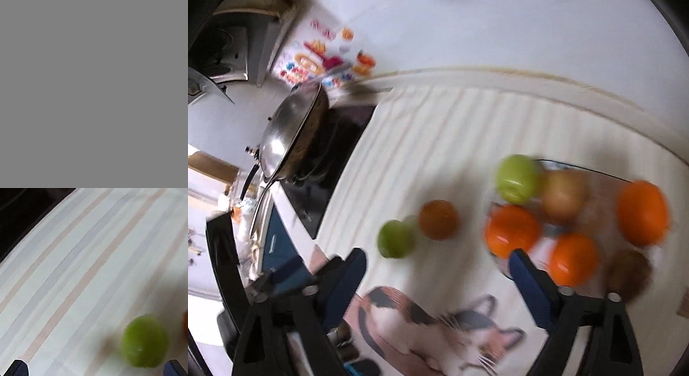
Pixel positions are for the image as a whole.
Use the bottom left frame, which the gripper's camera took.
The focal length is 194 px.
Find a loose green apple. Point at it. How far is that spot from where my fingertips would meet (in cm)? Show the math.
Where the fingertips would meet: at (94, 358), depth ≈ 13.1 cm
Loose green apple: at (144, 342), depth ≈ 19.5 cm
Forward = object depth - fingertip depth = 19.5 - 13.1 = 6.4 cm
Right of the fingertips ≈ 5.2 cm
Down from the fingertips ≈ 0.1 cm
Total distance = √(forward² + right² + down²) = √(6.4² + 5.2² + 0.1²) = 8.2 cm
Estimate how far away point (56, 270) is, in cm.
28.8
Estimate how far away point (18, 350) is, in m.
0.254
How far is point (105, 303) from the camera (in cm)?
26.5
